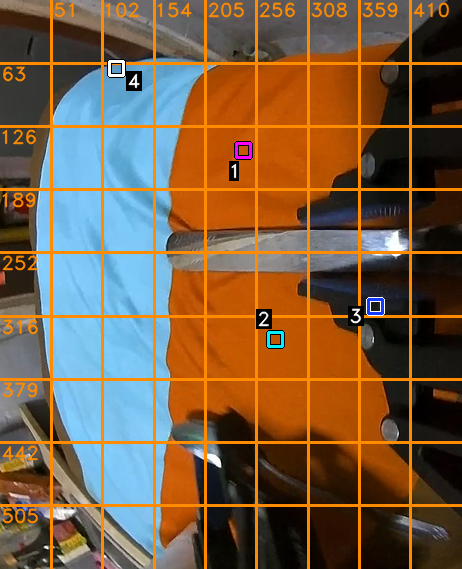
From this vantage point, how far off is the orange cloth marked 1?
13.4 cm

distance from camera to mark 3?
7.9 cm

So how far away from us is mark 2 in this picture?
14.2 cm

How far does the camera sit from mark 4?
19.0 cm

